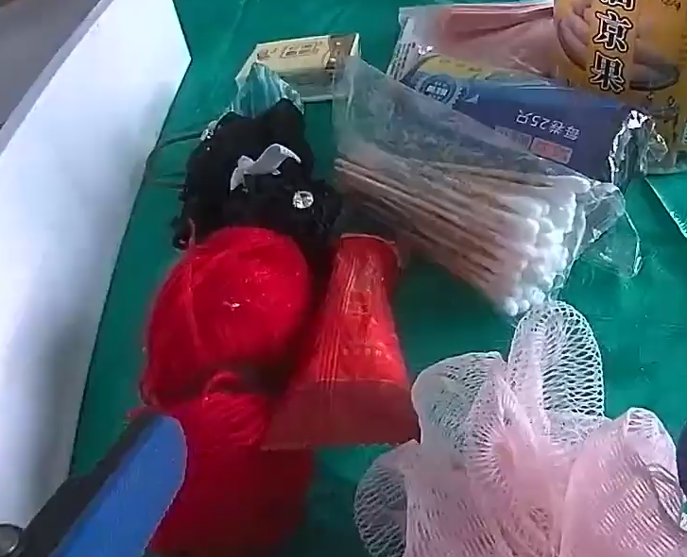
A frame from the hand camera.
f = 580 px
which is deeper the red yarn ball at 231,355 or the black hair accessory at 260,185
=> the black hair accessory
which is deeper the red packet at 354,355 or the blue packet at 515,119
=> the blue packet
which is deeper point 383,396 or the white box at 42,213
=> the white box at 42,213
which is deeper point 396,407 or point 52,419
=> point 52,419
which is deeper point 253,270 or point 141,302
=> point 141,302
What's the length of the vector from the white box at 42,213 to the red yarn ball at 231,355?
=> 12.5 cm
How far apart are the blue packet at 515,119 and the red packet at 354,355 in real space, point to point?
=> 12.7 cm
